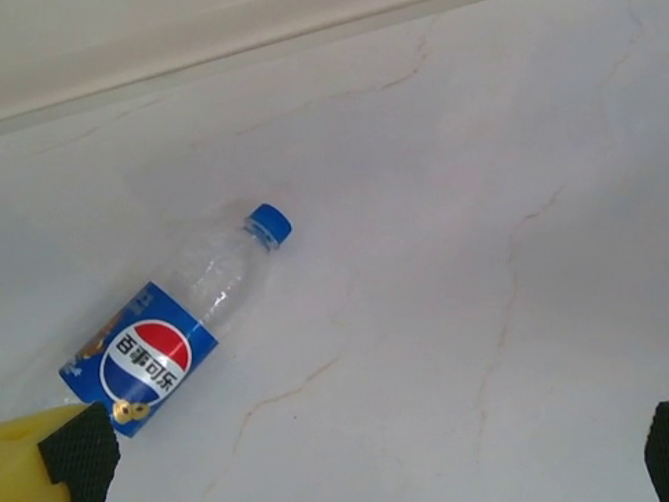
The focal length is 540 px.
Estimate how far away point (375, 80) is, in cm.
48.8
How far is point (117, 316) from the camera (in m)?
0.346
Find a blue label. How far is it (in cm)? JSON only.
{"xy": [152, 345], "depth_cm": 32.8}
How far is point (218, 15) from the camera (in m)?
0.475
